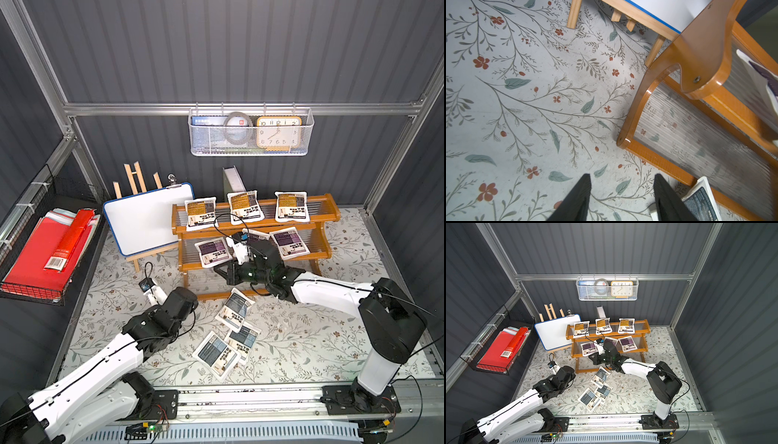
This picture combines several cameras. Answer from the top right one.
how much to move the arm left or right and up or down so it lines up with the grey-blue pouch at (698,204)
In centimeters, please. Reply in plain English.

Move 13.2 cm right and 14.5 cm down to align with the grey-blue pouch at (698,204).

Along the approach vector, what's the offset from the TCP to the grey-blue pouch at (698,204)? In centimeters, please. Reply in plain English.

5.9 cm along the approach axis.

